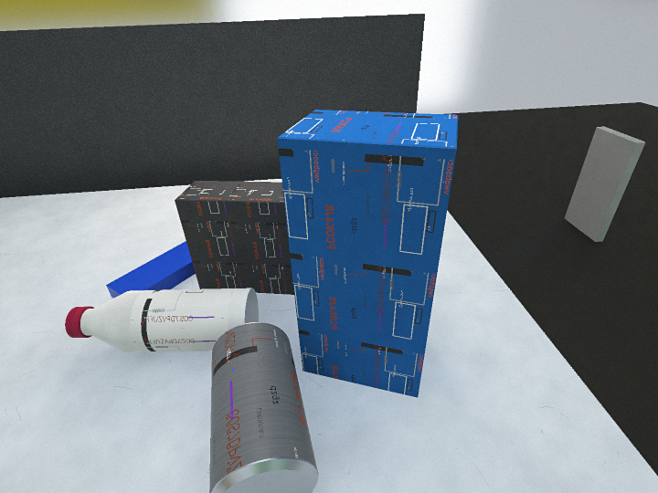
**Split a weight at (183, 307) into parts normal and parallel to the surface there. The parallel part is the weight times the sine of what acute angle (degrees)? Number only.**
23

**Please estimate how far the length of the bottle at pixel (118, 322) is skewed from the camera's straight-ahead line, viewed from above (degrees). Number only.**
88

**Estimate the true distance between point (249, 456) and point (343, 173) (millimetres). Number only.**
174

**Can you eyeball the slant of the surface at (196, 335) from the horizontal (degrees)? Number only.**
75

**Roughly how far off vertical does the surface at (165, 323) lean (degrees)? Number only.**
38

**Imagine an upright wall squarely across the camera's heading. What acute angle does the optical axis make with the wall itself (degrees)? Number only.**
57

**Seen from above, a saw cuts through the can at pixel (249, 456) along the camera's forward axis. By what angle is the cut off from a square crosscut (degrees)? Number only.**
76

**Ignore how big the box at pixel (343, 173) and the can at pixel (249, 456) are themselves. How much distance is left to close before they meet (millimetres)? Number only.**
8

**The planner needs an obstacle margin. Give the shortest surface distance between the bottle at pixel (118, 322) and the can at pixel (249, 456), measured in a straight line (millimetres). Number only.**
12

